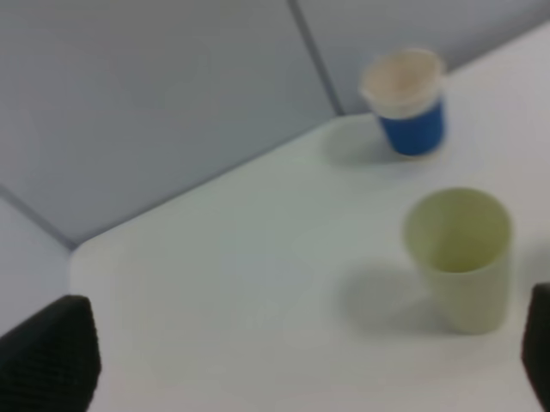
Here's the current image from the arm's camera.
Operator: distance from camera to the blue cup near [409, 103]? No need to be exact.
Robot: From the viewpoint of this photo, the blue cup near [409, 103] is 0.47 m away.
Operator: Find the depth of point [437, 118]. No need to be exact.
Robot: In camera coordinates, point [437, 118] has a depth of 0.50 m.
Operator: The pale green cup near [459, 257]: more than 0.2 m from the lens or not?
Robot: yes
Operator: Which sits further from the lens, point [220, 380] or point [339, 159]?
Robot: Measured from the camera, the farther of point [339, 159] and point [220, 380] is point [339, 159].
